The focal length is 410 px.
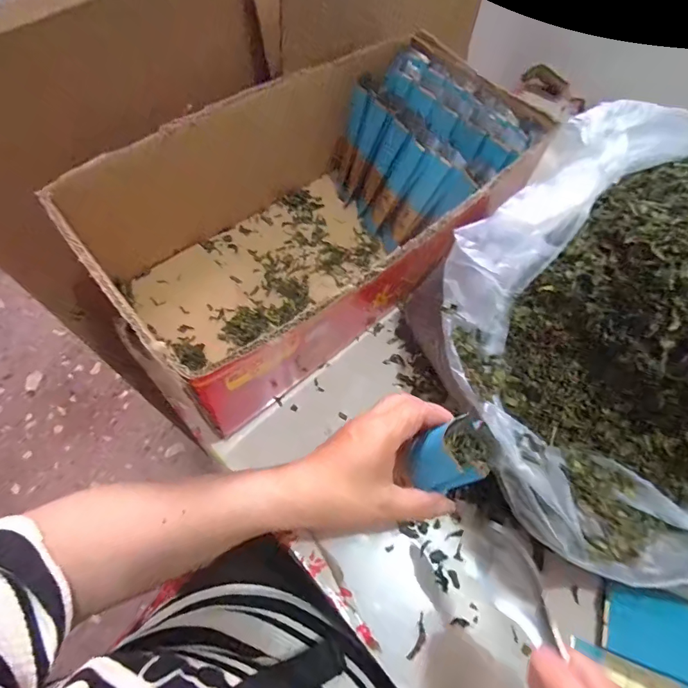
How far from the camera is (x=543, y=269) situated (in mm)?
318

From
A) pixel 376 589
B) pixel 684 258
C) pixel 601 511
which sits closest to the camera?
pixel 684 258

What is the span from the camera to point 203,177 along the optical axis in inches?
17.83

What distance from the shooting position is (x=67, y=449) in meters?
1.00

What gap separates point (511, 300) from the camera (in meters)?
0.33

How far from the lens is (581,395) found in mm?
334

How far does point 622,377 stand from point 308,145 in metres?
0.43

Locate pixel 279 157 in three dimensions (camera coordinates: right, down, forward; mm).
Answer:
(-80, -232, 511)

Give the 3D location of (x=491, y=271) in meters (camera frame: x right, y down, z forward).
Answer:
(0.119, -0.058, 0.330)

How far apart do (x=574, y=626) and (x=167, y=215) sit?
1.766ft

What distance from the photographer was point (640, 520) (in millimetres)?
288

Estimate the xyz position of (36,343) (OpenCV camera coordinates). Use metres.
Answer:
(-0.870, -0.003, 1.162)

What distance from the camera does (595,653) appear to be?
31.8 centimetres

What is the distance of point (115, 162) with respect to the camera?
1.213ft

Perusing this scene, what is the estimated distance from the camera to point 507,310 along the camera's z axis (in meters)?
0.33

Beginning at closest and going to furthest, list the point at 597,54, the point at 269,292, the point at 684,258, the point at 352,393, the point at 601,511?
the point at 684,258 < the point at 601,511 < the point at 352,393 < the point at 269,292 < the point at 597,54

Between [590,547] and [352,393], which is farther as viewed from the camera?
[352,393]

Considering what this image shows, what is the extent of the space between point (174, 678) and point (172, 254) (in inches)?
15.57

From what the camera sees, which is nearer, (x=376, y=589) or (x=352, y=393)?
(x=376, y=589)

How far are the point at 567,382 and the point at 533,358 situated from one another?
0.04 m

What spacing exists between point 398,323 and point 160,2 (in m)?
0.38

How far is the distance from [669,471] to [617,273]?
153 millimetres

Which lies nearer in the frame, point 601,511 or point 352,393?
point 601,511
